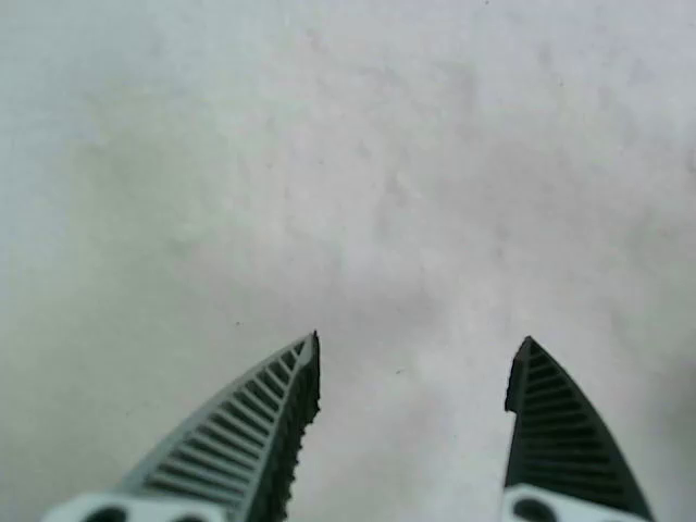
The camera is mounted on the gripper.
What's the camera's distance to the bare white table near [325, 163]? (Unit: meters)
That's 0.166m.
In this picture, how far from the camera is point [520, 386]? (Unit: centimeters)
Somewhere near 10.0cm.
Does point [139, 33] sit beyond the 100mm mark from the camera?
Yes.
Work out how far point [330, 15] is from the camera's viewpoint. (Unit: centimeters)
16.9cm or so.
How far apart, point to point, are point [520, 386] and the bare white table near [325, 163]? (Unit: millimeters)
roughly 98mm
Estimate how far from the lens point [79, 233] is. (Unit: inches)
Looks like 7.1in.
